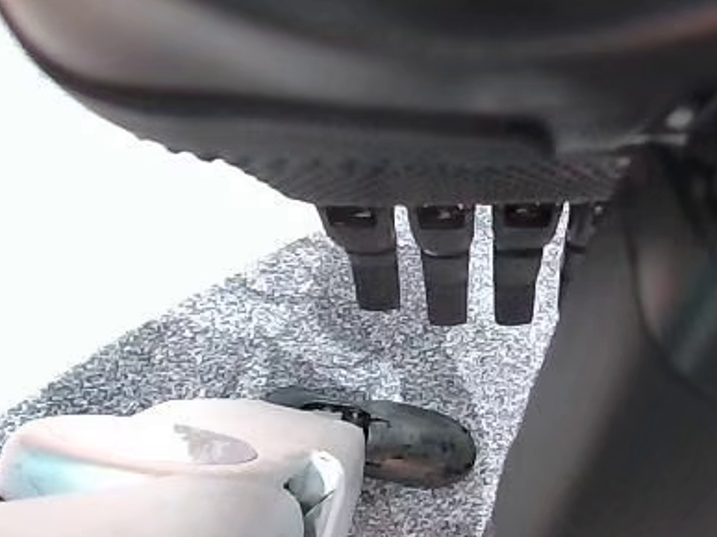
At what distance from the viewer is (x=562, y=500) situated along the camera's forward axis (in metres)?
0.068

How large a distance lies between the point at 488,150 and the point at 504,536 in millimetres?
57

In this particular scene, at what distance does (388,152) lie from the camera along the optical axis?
0.081 metres

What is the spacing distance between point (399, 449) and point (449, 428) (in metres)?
0.051

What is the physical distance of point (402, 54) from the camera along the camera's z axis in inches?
2.47

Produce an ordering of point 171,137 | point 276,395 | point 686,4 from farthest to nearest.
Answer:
point 276,395 > point 171,137 > point 686,4

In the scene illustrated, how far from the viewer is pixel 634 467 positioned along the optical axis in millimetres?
61

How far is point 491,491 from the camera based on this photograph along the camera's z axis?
47.3cm

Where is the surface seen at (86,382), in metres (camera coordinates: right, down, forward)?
(-0.218, 0.096, 0.501)

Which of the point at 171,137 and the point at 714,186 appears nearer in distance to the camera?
the point at 714,186

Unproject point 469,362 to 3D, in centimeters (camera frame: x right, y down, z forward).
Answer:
(10.1, 8.5, 49.8)

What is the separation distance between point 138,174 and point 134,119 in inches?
19.08

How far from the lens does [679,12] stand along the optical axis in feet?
0.173

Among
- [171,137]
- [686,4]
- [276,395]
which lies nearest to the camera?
[686,4]

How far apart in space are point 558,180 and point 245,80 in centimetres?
4.0

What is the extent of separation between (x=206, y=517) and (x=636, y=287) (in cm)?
12.6

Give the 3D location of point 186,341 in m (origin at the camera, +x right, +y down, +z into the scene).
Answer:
(-0.142, 0.064, 0.507)

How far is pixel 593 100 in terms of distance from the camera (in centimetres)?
6.1

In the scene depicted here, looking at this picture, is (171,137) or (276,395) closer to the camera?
(171,137)

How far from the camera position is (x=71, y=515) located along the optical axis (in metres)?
0.122

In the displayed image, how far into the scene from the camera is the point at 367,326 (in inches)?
19.94

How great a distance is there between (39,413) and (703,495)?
1.760 feet
